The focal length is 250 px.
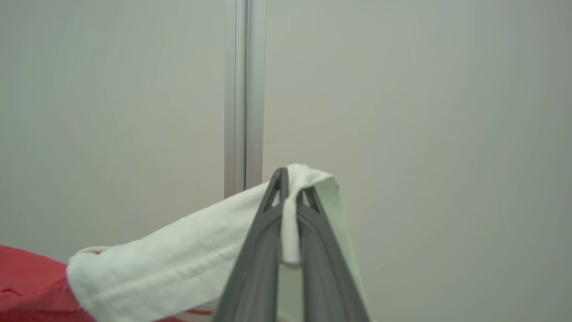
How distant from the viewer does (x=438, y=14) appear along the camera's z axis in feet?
1.296

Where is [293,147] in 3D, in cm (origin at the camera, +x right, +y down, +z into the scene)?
(1.4, -2.4, 44.6)

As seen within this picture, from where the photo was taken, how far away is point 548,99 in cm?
38.3

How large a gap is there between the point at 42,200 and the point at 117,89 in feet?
0.946

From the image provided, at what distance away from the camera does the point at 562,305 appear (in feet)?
1.324

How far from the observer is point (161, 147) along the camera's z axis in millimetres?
477

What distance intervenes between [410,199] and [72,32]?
73.6 cm

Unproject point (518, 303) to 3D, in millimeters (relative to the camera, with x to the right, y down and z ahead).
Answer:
(431, 266, 415)

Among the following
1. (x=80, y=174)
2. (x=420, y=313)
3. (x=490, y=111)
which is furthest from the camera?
(x=80, y=174)

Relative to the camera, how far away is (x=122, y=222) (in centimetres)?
49.1

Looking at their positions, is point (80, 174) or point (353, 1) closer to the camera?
point (353, 1)

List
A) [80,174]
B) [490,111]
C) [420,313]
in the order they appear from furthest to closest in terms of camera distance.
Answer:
[80,174] → [420,313] → [490,111]

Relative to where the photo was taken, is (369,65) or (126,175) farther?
(126,175)

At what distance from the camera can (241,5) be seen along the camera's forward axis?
0.434 meters

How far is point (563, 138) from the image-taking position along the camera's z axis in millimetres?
385

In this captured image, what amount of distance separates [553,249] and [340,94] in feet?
1.576

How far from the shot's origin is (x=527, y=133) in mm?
393

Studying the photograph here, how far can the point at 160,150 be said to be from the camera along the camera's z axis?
0.478 m

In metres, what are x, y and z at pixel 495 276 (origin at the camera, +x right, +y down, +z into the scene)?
(0.383, 0.212, 0.417)

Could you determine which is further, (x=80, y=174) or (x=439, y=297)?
(x=80, y=174)

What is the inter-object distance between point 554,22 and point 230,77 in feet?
1.874

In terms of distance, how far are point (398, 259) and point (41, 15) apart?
86.5 centimetres

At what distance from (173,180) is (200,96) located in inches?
6.65
